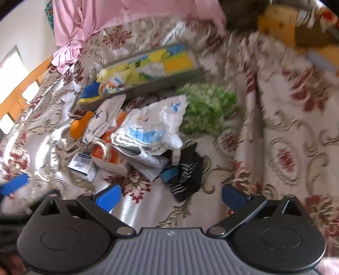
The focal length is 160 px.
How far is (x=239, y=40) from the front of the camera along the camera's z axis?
524mm

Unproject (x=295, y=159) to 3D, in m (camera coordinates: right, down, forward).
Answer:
(0.211, 0.033, 0.201)

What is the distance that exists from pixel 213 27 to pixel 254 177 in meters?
0.692

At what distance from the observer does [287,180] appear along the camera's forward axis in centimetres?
18.8

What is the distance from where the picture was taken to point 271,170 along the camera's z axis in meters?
0.204

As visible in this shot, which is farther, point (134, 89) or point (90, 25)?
point (90, 25)

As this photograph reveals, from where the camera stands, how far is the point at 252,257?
33 millimetres

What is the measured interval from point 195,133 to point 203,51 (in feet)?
1.427

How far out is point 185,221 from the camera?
0.679 feet

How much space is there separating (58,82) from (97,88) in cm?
23.0

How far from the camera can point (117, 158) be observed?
0.267 meters

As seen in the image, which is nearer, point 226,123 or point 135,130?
point 135,130

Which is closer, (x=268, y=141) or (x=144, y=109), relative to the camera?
(x=268, y=141)

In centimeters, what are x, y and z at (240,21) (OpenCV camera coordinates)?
(32.8, -55.6, 54.1)

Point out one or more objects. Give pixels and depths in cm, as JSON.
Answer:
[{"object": "dark striped socks", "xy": [186, 175], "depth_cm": 25.2}]

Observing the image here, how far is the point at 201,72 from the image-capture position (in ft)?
1.165

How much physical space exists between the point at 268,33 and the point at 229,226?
770 millimetres

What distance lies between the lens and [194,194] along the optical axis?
239mm
